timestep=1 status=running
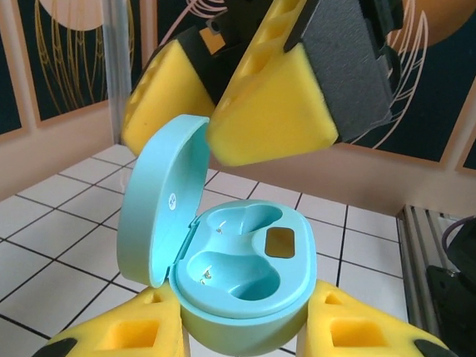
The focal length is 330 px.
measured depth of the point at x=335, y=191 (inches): 30.5
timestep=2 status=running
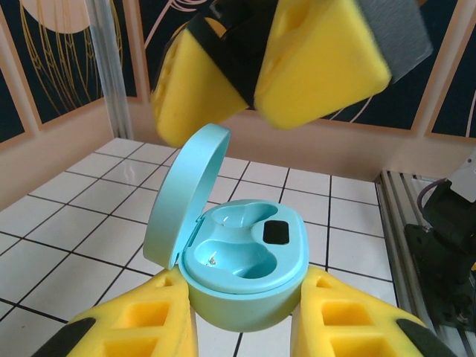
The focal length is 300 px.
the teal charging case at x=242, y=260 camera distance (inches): 3.6
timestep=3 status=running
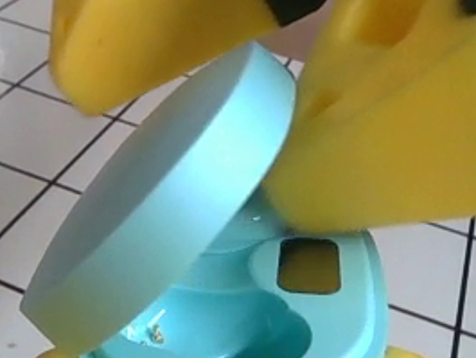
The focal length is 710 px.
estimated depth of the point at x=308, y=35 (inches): 30.4
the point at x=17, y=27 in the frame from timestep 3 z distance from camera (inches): 27.7
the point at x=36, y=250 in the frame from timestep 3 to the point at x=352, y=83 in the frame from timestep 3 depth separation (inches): 14.8
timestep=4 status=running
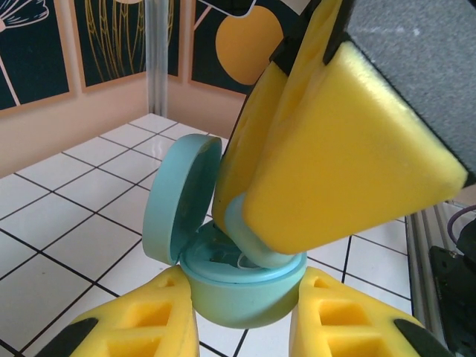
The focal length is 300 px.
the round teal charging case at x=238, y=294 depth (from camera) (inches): 3.1
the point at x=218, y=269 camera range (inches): 3.2
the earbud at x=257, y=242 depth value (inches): 2.8
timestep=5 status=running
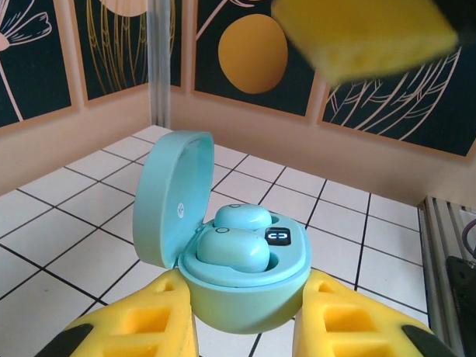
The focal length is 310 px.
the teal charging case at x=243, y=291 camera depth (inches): 2.9
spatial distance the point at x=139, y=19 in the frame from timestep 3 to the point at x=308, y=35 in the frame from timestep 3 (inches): 24.9
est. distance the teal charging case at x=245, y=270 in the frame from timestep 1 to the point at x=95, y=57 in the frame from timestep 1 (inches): 31.7
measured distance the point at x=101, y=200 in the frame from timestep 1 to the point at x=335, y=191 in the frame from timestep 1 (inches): 20.2
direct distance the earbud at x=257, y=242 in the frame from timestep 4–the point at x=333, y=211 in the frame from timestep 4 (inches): 0.8
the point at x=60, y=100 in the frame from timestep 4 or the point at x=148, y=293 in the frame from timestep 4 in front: point at x=148, y=293 in the frame from timestep 4
